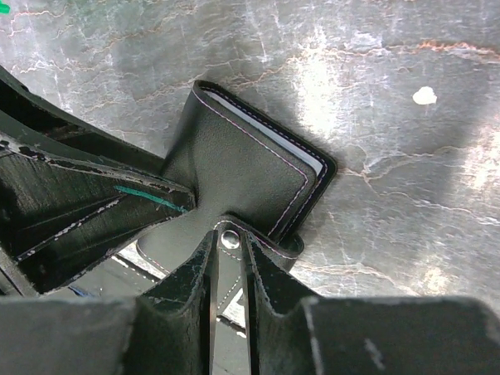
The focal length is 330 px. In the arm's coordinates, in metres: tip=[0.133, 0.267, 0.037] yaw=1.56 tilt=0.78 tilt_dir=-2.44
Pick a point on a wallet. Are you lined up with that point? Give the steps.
Wallet: at (255, 177)
Spot straight below the gripper: (232, 235)
Gap right in the image ~ 0.009 m
Gap up in the image ~ 0.027 m
Image right, in the arm's axes = (cos(yaw), sin(yaw)) = (cos(1.56), sin(1.56)) = (0.011, 1.000)
Image up, in the arm's axes = (-sin(yaw), cos(yaw)) = (-1.000, 0.011)
Move = gap right * image right + gap up * image up = 0.009 * (0.011, 1.000) + 0.027 * (-1.000, 0.011) = (-0.027, 0.009) m
Goal = tip + move = (0.133, 0.267) + (-0.027, 0.009) = (0.106, 0.276) m
Length of the move = sqrt((-0.027)**2 + 0.009**2) = 0.028 m
Lined up (within 0.02 m)? 0.028 >= 0.02, so no
